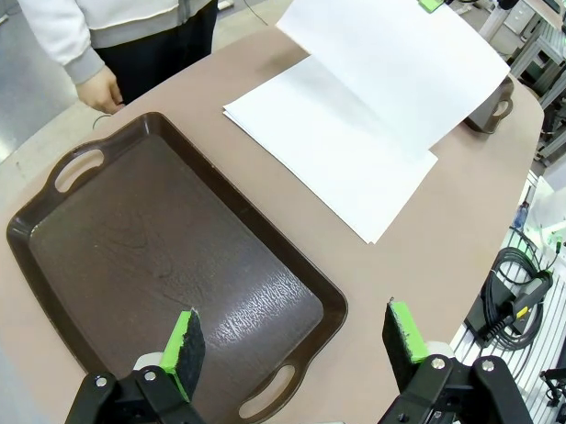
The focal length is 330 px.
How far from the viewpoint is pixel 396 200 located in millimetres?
479

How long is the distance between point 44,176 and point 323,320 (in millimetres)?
441

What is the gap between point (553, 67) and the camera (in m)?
1.453

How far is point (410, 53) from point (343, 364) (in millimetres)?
423

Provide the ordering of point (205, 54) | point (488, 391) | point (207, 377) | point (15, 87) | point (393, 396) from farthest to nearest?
point (15, 87)
point (205, 54)
point (393, 396)
point (207, 377)
point (488, 391)

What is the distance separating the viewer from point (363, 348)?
38.9cm

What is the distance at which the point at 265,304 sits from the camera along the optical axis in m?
0.389

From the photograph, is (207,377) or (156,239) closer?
(207,377)

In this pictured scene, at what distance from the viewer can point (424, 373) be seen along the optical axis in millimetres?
82

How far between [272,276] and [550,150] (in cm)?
197.3

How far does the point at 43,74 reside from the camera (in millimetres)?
1469

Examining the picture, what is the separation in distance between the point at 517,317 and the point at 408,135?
1.496 feet

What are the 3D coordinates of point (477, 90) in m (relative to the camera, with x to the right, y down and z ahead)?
(0.270, -0.169, 0.386)

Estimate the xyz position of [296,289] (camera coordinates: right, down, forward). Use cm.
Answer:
(1.6, 9.6, 40.2)

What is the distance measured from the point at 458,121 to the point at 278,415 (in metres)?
0.455

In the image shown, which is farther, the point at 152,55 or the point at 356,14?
the point at 152,55

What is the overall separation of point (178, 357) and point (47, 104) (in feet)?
6.244

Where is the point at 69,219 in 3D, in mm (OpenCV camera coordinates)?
(-288, 10, 384)

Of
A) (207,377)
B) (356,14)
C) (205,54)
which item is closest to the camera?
(207,377)

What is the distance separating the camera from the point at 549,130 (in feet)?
5.385

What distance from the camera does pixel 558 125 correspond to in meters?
1.590

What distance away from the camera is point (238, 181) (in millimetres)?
449

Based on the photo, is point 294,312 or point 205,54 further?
point 205,54
